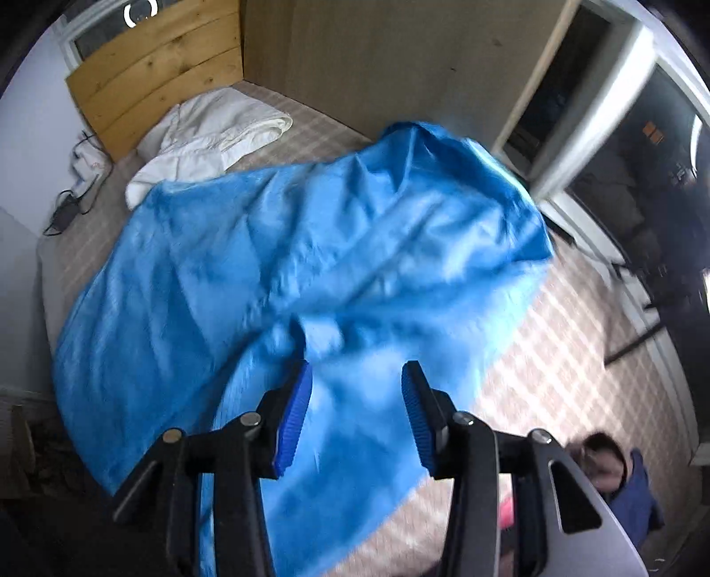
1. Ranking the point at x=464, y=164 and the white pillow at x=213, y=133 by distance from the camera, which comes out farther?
the white pillow at x=213, y=133
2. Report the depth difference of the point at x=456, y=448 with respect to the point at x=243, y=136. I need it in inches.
approx. -11in
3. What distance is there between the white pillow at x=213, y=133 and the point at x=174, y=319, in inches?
approx. 11in
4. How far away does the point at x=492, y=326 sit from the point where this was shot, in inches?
approx. 10in
